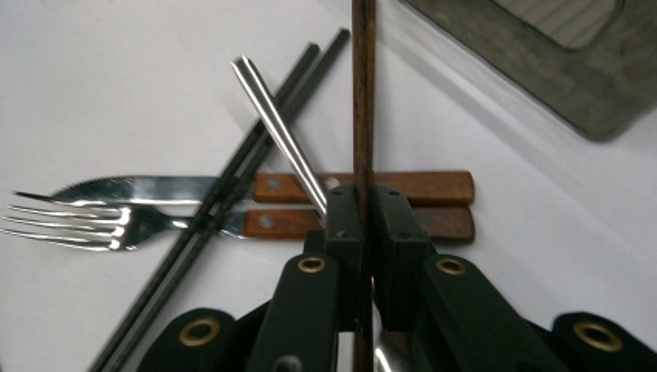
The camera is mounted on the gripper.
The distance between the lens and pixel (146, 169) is 17 cm.
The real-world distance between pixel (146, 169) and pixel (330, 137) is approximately 10 cm.
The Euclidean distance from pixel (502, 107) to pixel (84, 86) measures 24 cm.
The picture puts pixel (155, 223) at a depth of 16 cm.
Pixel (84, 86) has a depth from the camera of 20 cm.
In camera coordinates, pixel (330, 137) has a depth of 17 cm.
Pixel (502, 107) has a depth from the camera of 17 cm.
